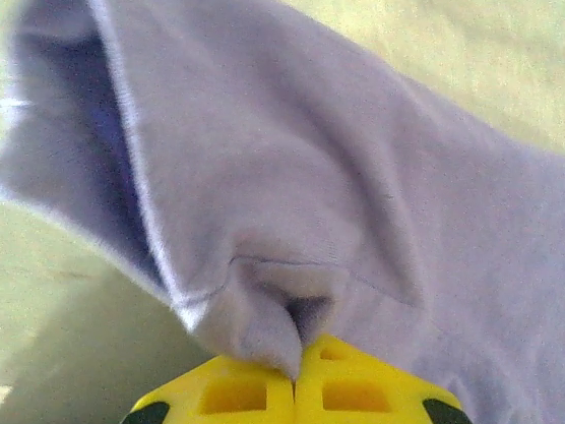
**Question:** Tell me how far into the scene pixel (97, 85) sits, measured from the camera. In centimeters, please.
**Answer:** About 10.6 cm.

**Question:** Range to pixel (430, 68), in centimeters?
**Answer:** About 15.1 cm.

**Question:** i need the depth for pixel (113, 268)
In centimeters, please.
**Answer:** About 12.1 cm.

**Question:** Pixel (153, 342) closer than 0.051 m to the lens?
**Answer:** No.

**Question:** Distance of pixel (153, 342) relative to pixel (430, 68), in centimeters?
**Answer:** About 13.9 cm.

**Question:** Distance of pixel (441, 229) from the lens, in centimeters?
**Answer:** About 15.2 cm.

